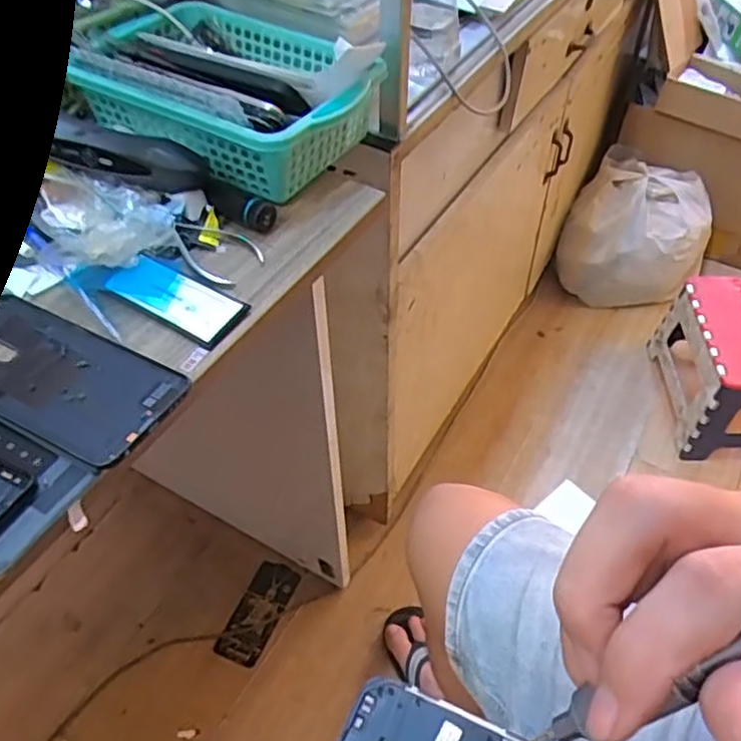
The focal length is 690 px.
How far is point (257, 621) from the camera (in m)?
1.079
